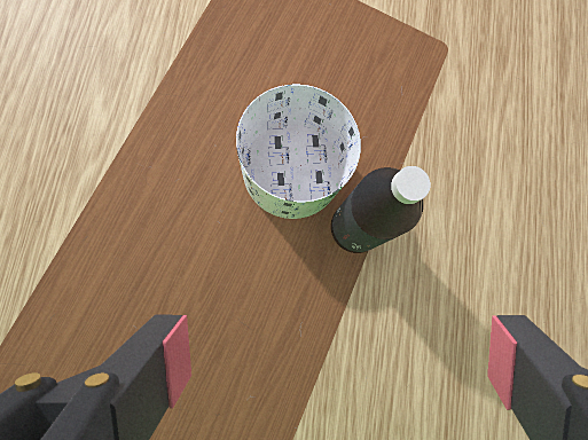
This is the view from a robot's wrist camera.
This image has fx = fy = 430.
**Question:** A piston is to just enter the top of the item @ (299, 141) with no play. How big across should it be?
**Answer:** about 13.3 centimeters

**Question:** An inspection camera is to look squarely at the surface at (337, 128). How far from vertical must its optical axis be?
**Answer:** about 88°

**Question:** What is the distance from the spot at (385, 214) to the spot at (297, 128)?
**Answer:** about 23.5 centimeters

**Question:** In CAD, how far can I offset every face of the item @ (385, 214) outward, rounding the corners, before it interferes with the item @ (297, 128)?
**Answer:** about 1.1 centimeters

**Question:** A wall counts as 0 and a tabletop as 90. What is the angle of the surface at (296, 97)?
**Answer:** about 2°

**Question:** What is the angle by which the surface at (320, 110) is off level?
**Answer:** about 88°

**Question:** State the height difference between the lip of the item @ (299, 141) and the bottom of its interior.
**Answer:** about 10.1 centimeters

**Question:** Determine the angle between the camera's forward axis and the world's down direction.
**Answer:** about 11°

